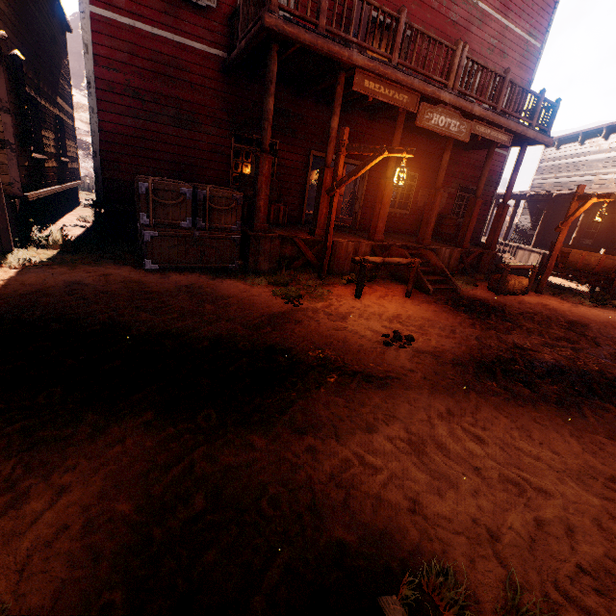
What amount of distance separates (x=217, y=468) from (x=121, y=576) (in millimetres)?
767

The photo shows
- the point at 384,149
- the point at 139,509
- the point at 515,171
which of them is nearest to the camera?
the point at 139,509

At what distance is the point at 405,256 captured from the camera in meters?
8.62

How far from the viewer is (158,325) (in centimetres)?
424

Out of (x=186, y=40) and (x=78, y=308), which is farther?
(x=186, y=40)

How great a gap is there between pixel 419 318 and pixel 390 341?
63.4 inches

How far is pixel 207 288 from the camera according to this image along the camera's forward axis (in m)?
5.98

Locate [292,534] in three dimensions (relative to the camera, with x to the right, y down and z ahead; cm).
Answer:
(-10, 140, 190)

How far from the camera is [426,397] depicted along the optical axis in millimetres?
3539

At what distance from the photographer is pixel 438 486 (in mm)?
2398

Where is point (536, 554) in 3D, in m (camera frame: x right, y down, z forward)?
(1.49, 1.61, 2.01)

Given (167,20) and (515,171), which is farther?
(515,171)

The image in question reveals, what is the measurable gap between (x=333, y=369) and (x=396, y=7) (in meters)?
11.8

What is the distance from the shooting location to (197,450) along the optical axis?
2.36 metres

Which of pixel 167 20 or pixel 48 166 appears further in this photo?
pixel 48 166

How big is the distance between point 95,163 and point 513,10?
15.5 m

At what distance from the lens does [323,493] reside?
7.18ft

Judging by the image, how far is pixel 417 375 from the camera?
396cm

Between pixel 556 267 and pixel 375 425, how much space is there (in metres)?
10.8

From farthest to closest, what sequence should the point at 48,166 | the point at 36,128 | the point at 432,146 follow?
the point at 432,146, the point at 48,166, the point at 36,128

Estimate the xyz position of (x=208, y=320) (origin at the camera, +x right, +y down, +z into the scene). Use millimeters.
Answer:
(-1488, 194, 4602)

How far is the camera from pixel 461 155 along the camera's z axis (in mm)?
12922

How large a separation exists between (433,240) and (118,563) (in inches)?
510
